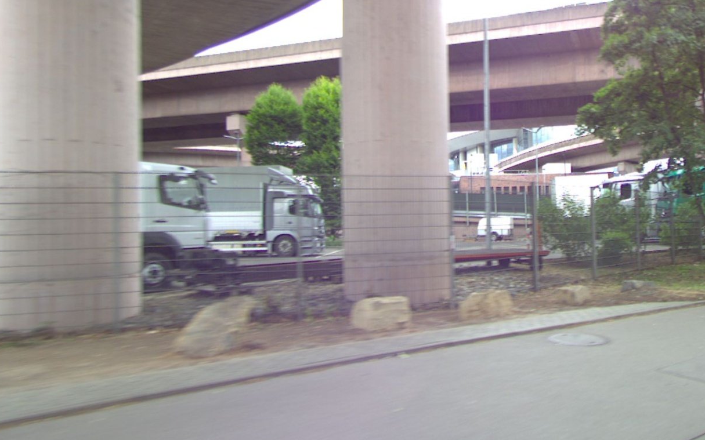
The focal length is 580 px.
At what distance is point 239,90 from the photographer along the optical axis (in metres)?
54.4

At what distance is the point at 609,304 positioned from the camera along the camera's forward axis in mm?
8490

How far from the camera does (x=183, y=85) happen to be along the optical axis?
56276 millimetres

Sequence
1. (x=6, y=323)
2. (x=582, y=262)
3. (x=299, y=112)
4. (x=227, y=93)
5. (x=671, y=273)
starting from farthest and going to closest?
(x=227, y=93) → (x=299, y=112) → (x=582, y=262) → (x=671, y=273) → (x=6, y=323)

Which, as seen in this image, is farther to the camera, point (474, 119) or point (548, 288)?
point (474, 119)

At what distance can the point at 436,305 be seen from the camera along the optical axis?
30.7 feet

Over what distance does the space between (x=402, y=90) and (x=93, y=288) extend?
18.4 feet

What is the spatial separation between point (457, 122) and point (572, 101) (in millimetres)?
12197

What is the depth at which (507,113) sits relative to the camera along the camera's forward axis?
55732 mm

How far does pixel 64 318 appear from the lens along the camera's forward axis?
8.64 metres

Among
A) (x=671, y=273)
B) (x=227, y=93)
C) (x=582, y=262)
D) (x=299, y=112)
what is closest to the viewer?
(x=671, y=273)

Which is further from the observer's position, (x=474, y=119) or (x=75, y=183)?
(x=474, y=119)

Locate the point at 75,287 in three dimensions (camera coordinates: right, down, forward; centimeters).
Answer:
(-386, 92, 868)

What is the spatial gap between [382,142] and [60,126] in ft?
15.6

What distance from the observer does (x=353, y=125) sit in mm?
10152

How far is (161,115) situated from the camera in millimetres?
59249

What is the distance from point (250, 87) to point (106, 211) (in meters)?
46.6

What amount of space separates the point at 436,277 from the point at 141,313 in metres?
4.79

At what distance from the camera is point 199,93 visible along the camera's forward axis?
186 ft

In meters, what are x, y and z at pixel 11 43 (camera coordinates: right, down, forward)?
(-4.73, -2.39, 8.70)

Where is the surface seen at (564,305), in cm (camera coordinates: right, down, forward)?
(330, 128, 863)

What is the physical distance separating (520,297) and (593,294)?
1.28 m
